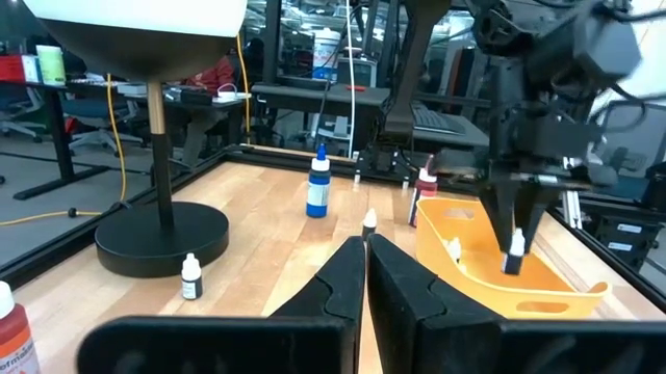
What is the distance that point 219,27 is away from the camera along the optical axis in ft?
0.986

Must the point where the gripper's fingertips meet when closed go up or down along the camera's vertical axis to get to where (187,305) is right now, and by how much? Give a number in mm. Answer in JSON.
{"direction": "down", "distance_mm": 97}

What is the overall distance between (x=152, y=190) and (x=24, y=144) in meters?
3.109

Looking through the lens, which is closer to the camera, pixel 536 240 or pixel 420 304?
pixel 420 304

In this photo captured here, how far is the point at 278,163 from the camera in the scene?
0.766 m

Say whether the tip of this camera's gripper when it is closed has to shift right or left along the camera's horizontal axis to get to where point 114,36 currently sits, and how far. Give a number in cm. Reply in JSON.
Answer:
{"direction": "left", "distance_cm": 18.5}

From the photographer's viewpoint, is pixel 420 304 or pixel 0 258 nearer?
pixel 420 304

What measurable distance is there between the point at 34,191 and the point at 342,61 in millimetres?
1952

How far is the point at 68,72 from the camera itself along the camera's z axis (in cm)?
167.4

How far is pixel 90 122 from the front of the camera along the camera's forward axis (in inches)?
100.03

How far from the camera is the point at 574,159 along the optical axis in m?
0.315

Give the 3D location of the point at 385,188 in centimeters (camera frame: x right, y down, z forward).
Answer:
(10.6, -0.2, 72.6)

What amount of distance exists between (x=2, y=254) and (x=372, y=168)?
1.656 m

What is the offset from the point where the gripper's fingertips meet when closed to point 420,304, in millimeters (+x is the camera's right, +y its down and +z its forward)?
(6, 2, -47)

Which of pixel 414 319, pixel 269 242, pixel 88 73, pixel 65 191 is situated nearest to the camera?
pixel 414 319

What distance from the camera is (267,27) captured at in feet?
3.413

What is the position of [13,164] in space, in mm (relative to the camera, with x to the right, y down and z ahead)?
(-2220, -170, 2292)

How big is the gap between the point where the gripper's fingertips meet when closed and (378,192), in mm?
595

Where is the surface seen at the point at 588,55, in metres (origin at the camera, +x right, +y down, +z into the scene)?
(0.210, -0.111, 0.276)

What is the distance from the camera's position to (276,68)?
109.0 cm

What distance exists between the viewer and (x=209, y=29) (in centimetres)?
29.4

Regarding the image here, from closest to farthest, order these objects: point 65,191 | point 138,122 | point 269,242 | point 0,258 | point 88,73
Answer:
1. point 269,242
2. point 0,258
3. point 88,73
4. point 65,191
5. point 138,122

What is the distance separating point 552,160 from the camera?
32.8 cm

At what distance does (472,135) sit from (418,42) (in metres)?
0.530

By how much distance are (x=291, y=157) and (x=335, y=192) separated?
18.9 cm

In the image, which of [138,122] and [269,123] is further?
[138,122]

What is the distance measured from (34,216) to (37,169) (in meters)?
0.771
